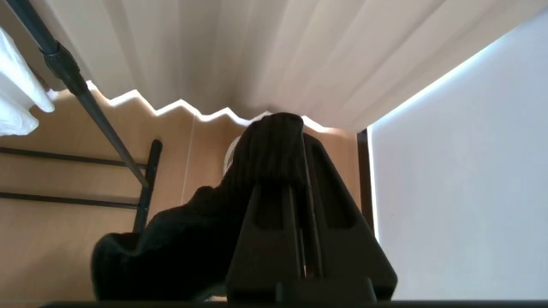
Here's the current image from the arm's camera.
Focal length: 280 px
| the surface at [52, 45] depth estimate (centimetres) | 40 |
